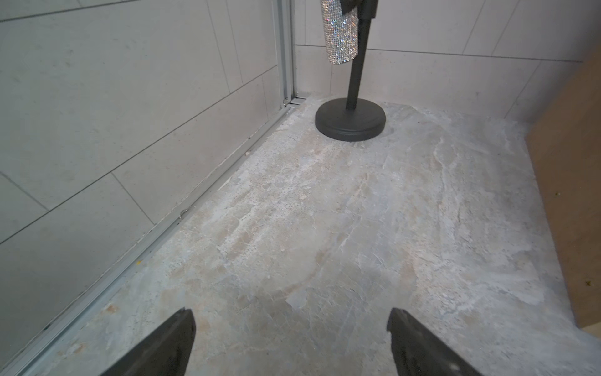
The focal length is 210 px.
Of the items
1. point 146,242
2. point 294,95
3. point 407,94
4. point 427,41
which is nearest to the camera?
point 146,242

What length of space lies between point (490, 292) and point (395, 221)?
0.085 m

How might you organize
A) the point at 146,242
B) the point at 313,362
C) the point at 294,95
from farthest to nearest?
the point at 294,95, the point at 146,242, the point at 313,362

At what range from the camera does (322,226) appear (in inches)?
8.49

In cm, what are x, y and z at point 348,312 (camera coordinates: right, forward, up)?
(4.3, 16.1, -8.3)

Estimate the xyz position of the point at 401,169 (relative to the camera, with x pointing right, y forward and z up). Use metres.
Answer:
(0.136, 0.263, 0.031)

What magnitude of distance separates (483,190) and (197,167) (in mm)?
369

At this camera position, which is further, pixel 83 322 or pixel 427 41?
pixel 427 41

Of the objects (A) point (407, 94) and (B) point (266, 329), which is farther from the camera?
(A) point (407, 94)

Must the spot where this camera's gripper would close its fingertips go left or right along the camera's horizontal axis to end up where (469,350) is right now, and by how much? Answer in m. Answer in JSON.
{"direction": "right", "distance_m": 0.120}

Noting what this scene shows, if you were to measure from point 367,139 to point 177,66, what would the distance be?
26.7cm

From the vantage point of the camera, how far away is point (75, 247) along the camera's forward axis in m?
0.218

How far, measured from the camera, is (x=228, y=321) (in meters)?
0.163

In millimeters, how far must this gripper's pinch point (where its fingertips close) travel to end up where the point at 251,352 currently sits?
81

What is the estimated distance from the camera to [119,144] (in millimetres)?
226

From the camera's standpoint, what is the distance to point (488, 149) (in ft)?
0.917

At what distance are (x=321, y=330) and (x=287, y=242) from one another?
7.6cm

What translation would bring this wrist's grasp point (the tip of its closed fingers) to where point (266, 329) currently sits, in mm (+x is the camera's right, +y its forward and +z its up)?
(-19, 63, -43)

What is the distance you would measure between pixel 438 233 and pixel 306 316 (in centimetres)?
14.6

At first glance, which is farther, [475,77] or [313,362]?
[475,77]

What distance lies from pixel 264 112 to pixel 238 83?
79 mm

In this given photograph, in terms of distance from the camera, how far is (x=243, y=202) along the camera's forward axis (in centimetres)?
24.4

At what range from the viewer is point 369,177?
258mm

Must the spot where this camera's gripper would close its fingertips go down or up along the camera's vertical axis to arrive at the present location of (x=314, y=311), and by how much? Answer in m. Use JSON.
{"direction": "down", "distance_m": 0.033}

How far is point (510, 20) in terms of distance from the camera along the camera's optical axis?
0.283m

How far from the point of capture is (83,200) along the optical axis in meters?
0.213

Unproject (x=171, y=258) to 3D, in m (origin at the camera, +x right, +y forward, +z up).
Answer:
(-0.117, 0.203, -0.055)
